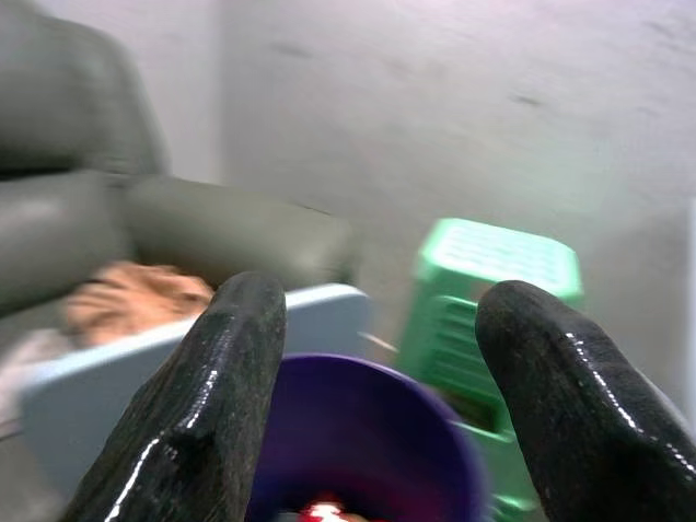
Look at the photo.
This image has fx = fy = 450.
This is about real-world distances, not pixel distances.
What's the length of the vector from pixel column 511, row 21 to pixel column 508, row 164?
279 millimeters.
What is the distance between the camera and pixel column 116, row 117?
976 millimeters.
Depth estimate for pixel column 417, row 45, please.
983 millimeters.
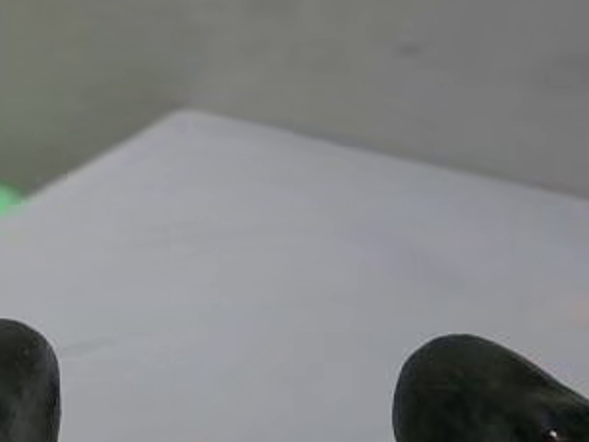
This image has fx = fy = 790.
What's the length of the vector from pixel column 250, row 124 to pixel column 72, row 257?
509 millimeters.
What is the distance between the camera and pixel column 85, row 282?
416 millimeters.
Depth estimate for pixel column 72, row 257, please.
443 millimeters.
